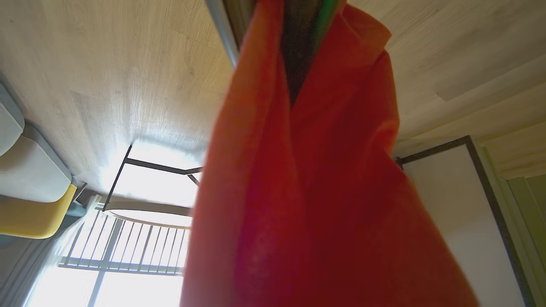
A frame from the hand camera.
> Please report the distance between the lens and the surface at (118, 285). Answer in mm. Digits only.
2514
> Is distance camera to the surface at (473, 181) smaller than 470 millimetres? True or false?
false
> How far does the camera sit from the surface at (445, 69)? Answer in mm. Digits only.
752
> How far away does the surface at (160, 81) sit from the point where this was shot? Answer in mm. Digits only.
856
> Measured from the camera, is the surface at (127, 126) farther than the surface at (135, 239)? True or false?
false
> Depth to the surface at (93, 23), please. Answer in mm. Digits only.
638
